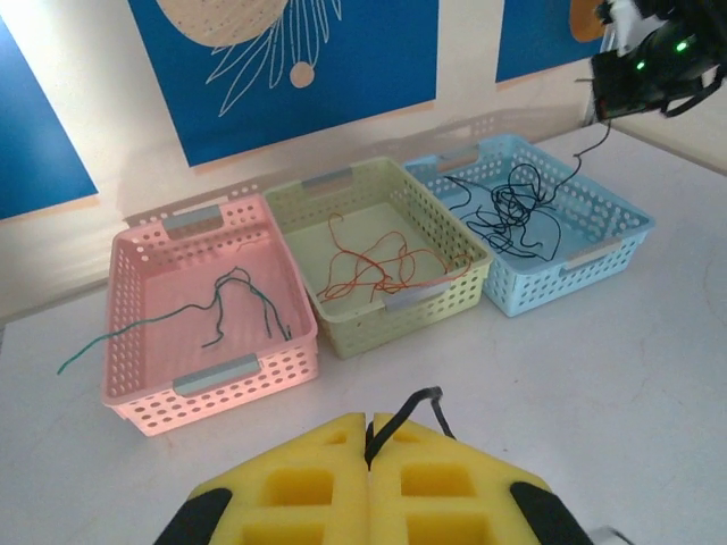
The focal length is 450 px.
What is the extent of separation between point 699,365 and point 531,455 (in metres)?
0.23

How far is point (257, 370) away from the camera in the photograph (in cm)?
44.7

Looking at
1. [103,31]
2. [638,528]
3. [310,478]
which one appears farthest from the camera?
[103,31]

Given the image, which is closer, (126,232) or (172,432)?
(172,432)

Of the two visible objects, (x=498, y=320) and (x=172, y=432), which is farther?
(x=498, y=320)

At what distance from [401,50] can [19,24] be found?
477 mm

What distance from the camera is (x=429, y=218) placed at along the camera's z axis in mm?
628

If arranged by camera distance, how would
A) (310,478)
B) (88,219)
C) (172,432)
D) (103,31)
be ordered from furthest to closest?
(88,219), (103,31), (172,432), (310,478)

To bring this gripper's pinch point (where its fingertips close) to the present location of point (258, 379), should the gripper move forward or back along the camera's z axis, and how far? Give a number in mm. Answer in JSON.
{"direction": "forward", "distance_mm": 367}

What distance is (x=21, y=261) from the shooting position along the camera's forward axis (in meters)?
0.61

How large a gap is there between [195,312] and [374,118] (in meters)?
0.41

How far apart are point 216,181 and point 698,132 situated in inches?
32.57

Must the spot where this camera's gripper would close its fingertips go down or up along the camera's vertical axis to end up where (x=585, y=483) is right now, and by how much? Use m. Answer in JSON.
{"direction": "down", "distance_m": 0.155}

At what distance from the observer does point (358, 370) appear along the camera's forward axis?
0.51 metres

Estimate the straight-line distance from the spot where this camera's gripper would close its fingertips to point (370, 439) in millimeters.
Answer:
16

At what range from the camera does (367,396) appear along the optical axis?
0.48 m

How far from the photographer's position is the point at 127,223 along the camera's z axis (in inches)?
25.37

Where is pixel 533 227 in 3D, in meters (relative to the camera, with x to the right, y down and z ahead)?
(0.253, -0.066, 0.668)

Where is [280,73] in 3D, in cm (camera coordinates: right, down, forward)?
(-11.7, -27.6, 61.9)

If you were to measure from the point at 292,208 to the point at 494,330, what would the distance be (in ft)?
1.14

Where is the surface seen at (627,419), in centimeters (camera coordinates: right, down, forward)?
(26.1, 14.6, 43.8)

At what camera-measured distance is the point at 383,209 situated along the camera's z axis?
731mm

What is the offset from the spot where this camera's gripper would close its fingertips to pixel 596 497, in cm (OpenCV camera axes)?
(20.2, 16.3, 29.3)

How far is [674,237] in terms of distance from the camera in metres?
0.63

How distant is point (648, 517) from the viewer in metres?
0.37

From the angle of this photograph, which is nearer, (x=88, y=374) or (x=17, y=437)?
(x=17, y=437)

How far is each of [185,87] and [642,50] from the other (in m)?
0.52
